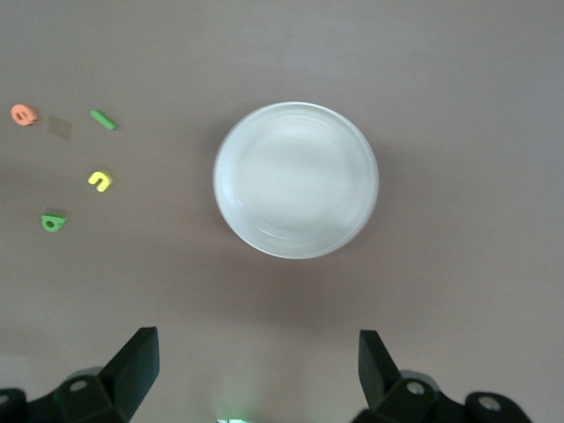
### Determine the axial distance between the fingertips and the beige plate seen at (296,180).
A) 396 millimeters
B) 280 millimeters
B)

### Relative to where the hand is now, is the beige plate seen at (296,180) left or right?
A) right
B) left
A)

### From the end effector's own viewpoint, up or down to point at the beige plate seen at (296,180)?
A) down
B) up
B)

